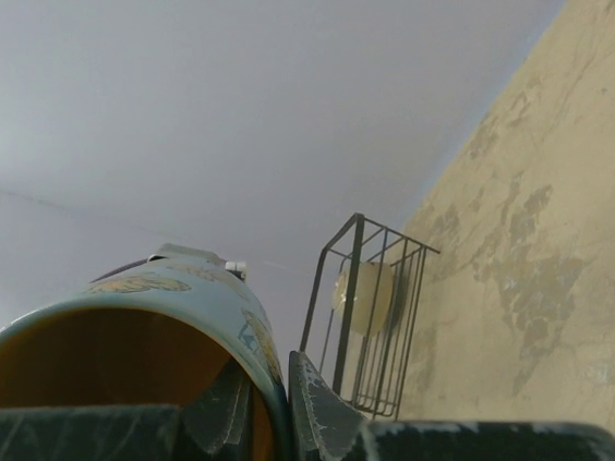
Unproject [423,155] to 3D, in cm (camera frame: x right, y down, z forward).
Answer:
(16.0, -10.4, 67.0)

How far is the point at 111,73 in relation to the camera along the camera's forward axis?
0.627 meters

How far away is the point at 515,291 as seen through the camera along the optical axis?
411 mm

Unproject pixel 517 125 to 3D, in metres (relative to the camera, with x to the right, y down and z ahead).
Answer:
(0.208, -0.104, 0.486)

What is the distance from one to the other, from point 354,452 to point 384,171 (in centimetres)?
68.9

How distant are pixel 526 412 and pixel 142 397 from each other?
303 mm

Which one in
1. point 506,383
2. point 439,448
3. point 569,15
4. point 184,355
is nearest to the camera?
point 439,448

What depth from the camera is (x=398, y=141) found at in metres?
0.658

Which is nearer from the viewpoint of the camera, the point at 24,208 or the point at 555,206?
the point at 555,206

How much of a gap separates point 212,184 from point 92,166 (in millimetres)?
213

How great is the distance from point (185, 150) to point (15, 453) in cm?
74.4

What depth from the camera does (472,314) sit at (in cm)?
47.2

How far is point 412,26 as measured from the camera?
0.519 meters

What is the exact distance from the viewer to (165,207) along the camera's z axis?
877 millimetres

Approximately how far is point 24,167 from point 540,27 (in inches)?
32.44

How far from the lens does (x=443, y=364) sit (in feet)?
1.663

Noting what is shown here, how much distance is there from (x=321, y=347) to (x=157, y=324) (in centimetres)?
81.0

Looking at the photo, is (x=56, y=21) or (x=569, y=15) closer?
(x=569, y=15)

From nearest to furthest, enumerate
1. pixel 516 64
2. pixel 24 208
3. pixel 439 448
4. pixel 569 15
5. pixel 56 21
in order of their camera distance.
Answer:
pixel 439 448
pixel 569 15
pixel 516 64
pixel 56 21
pixel 24 208

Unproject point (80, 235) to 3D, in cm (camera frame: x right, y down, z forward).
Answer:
(-44.8, 1.1, 90.5)

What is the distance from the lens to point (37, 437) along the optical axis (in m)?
0.031

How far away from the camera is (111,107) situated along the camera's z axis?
0.679 meters

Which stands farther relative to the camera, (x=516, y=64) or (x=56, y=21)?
(x=56, y=21)
